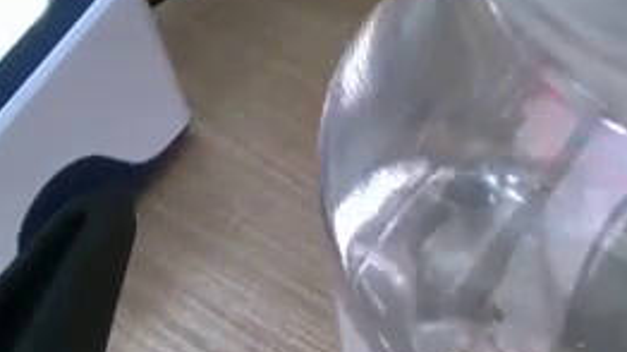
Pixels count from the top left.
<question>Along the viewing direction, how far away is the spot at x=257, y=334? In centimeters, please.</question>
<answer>Depth: 22.8cm.</answer>
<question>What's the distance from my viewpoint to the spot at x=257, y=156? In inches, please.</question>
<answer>About 10.4in.</answer>
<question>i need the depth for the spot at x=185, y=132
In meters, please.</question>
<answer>I'd estimate 0.272m.</answer>
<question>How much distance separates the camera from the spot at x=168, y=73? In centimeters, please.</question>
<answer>About 25.3cm from the camera.</answer>
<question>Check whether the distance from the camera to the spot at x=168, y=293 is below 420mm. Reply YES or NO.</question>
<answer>YES.</answer>
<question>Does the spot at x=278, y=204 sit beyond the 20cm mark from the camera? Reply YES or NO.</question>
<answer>YES.</answer>
